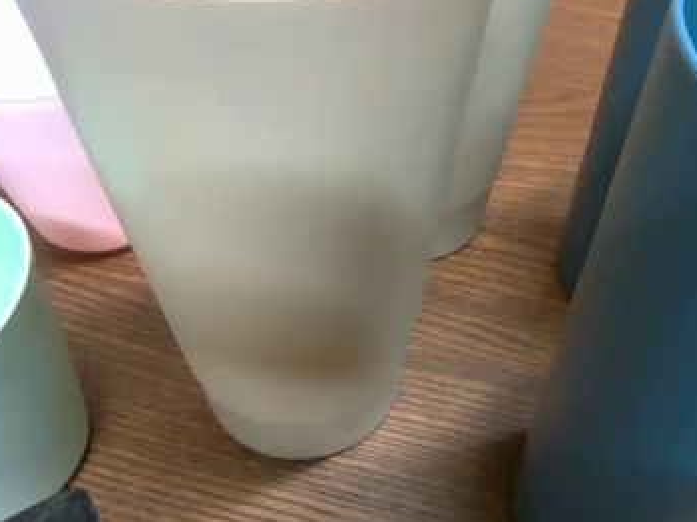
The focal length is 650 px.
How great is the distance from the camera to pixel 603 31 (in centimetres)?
39.9

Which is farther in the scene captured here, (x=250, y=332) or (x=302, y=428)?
(x=302, y=428)

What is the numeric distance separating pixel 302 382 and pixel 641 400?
87mm

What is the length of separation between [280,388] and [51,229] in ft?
0.459

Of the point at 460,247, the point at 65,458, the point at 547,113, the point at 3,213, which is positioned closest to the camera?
the point at 3,213

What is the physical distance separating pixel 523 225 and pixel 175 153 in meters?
0.211

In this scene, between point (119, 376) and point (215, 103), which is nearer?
point (215, 103)

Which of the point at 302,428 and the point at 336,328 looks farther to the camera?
the point at 302,428

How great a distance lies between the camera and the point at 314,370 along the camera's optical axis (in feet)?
0.533

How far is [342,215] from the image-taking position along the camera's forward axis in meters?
0.118

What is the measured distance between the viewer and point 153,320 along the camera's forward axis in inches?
10.07

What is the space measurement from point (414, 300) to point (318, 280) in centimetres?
4.3

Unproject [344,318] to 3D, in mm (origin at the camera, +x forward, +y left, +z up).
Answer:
(146, 1, -13)

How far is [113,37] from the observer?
93 millimetres

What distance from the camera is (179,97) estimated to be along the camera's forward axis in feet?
0.318

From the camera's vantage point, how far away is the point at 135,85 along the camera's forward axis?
98 millimetres

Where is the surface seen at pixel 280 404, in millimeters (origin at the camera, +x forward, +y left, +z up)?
(177, 18, -39)

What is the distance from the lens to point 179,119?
0.329 feet

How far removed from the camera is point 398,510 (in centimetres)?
20.6

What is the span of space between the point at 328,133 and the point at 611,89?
0.139 m

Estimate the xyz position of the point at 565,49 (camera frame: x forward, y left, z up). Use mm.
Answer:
(384, -130, 127)

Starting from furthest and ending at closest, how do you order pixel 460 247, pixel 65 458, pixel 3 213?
pixel 460 247 > pixel 65 458 > pixel 3 213
